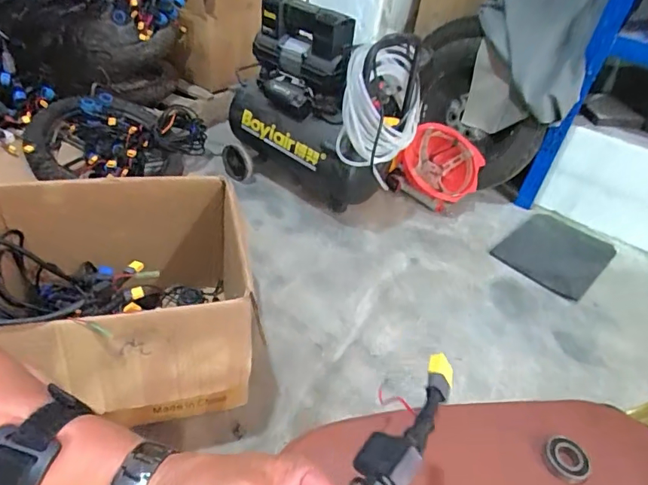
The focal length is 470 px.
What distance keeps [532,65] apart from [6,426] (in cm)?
139.0

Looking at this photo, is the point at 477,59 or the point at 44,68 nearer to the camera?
the point at 44,68

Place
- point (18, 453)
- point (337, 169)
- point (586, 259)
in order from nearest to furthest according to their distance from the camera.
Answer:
point (18, 453) → point (337, 169) → point (586, 259)

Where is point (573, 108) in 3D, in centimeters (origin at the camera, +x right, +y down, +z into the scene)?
(65.4, -35.3, 123.1)

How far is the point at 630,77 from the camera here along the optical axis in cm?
126.8

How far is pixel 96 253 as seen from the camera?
34.24 inches

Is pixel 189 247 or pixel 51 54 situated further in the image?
pixel 51 54

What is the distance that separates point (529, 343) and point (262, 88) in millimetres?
914

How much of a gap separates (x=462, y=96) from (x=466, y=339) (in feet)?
2.566

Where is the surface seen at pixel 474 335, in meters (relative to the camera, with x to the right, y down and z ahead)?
(0.348, 0.215, 1.085)

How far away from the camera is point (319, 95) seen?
3.824 ft

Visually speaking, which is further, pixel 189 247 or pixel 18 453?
pixel 189 247

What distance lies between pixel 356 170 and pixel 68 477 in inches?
37.67

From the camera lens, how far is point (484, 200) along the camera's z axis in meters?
1.445

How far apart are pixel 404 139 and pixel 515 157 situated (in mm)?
456

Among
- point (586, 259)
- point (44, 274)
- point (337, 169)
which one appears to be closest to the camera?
point (44, 274)

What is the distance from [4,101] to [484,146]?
131.1 centimetres

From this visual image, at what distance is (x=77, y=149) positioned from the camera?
3.878 feet

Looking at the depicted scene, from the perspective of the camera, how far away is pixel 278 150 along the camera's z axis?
4.162 feet

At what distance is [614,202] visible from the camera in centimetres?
135.0

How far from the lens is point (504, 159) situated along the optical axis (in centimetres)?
136.9

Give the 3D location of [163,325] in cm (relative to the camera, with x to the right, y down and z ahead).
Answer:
(-21.7, 11.3, 63.4)

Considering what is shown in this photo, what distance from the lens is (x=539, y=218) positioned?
1.370m
